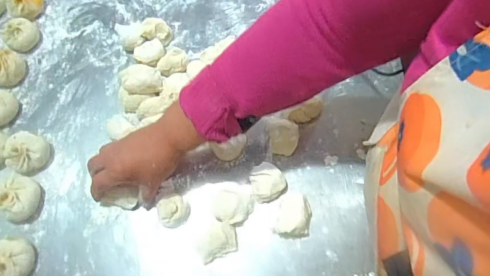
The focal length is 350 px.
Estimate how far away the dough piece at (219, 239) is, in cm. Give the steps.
Edges: (196, 248), (236, 230)
Physical size ≈ 5.8 cm
Size in the image = √((236 − 196)² + (248 − 230)²) = 44 px
Distance from the camera = focal length × physical size ÷ size in the image = 350 × 5.8 ÷ 44 = 46.1 cm
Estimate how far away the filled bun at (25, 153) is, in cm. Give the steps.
Edges: (3, 153), (53, 153)
Physical size ≈ 7.6 cm
Size in the image = 53 − 3 = 50 px
Distance from the camera = focal length × physical size ÷ size in the image = 350 × 7.6 ÷ 50 = 53.2 cm
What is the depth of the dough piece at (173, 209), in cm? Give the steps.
Edges: (155, 207), (190, 207)
Physical size ≈ 4.9 cm
Size in the image = 190 − 155 = 35 px
Distance from the camera = focal length × physical size ÷ size in the image = 350 × 4.9 ÷ 35 = 49.0 cm
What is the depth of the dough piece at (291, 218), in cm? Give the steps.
Edges: (291, 192), (291, 238)
Physical size ≈ 6.2 cm
Size in the image = 238 − 192 = 46 px
Distance from the camera = focal length × physical size ÷ size in the image = 350 × 6.2 ÷ 46 = 47.2 cm
